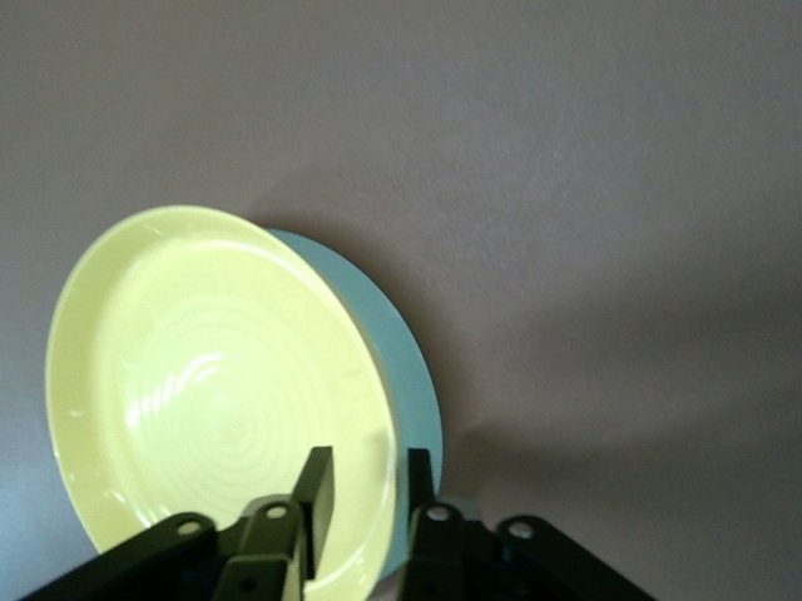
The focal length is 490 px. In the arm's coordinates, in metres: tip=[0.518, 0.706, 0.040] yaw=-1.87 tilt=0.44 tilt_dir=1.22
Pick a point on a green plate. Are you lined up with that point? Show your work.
Green plate: pixel (407, 376)
Spot straight below the gripper: (397, 457)
Gap right in the image ≈ -0.003 m
Gap up in the image ≈ 0.026 m
Image right, in the arm's axes = (cos(yaw), sin(yaw)) = (cos(-1.87), sin(-1.87)) = (-0.295, -0.956)
Image up, in the arm's axes = (-sin(yaw), cos(yaw)) = (0.956, -0.295)
Move = gap right × image right + gap up × image up = -0.003 × (-0.295, -0.956) + 0.026 × (0.956, -0.295) = (0.026, -0.005) m
Goal = tip + move = (0.518, 0.706) + (0.026, -0.005) = (0.544, 0.701) m
Distance to move = √(0.026² + (-0.005)²) = 0.026 m
Lined up (within 0.02 m)? 0.026 ≥ 0.02, so no
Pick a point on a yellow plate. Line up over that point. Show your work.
Yellow plate: pixel (214, 388)
Spot straight below the gripper: (397, 457)
Gap right in the image ≈ -0.106 m
Gap up in the image ≈ 0.011 m
Image right, in the arm's axes = (cos(yaw), sin(yaw)) = (cos(-1.87), sin(-1.87)) = (-0.295, -0.956)
Image up, in the arm's axes = (-sin(yaw), cos(yaw)) = (0.956, -0.295)
Move = gap right × image right + gap up × image up = -0.106 × (-0.295, -0.956) + 0.011 × (0.956, -0.295) = (0.042, 0.098) m
Goal = tip + move = (0.518, 0.706) + (0.042, 0.098) = (0.560, 0.804) m
Distance to move = √(0.042² + 0.098²) = 0.107 m
Lined up before moving (within 0.02 m)? 0.107 ≥ 0.02, so no
